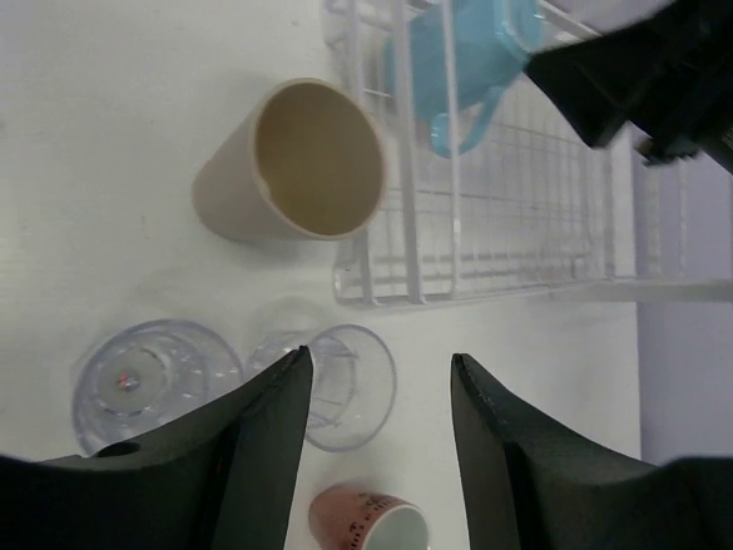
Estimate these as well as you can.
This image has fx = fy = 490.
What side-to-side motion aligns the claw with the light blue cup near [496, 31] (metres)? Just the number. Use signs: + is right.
+0.068
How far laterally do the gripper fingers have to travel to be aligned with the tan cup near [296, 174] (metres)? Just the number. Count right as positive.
-0.069
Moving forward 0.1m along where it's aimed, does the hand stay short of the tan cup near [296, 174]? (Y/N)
Y
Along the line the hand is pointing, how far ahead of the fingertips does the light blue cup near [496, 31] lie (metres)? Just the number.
0.272
